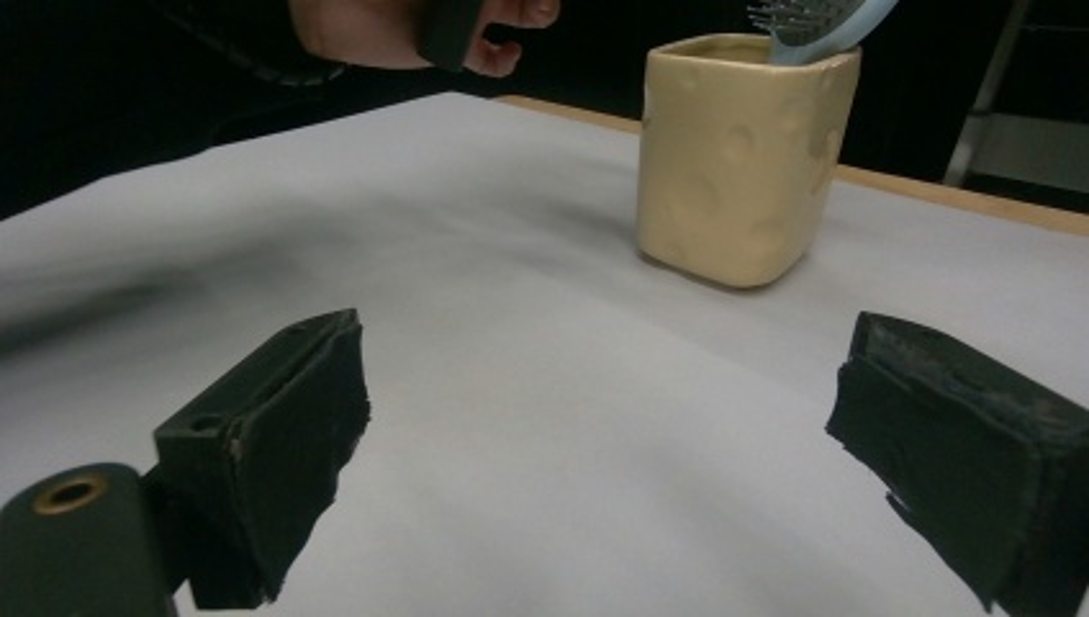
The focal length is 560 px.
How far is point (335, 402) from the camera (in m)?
0.084
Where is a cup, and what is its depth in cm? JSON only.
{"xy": [743, 155], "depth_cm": 25.0}
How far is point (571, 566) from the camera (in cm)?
16.8
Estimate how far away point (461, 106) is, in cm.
62.9
